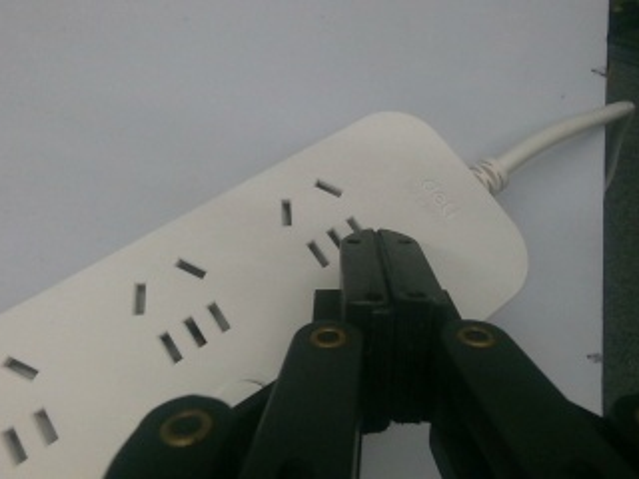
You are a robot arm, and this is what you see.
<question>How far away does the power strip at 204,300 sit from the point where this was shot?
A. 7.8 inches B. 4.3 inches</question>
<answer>B. 4.3 inches</answer>
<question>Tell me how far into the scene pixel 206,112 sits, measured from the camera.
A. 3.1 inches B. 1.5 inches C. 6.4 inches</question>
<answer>C. 6.4 inches</answer>
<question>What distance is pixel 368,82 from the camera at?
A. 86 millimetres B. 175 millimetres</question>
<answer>B. 175 millimetres</answer>
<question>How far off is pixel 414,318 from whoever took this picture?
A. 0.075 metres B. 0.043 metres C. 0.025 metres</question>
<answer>A. 0.075 metres</answer>
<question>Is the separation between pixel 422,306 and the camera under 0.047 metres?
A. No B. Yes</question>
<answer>A. No</answer>
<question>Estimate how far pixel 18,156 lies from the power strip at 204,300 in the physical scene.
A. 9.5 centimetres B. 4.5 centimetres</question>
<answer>A. 9.5 centimetres</answer>
